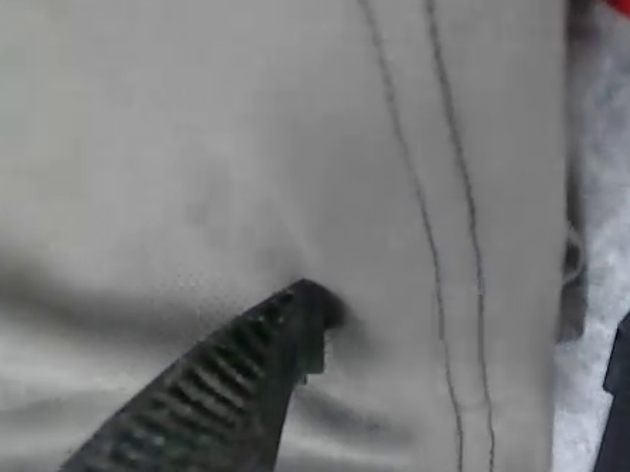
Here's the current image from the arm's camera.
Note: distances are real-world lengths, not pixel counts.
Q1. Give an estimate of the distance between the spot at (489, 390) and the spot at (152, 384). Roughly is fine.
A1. 7 centimeters

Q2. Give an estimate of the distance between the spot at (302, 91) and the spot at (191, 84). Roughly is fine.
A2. 2 centimeters

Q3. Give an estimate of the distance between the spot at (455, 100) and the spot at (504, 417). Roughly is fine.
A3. 7 centimeters

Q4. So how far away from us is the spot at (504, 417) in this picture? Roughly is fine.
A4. 14 centimeters

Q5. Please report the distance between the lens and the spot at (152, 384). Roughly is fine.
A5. 10 centimeters

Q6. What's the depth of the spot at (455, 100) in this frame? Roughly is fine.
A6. 10 centimeters

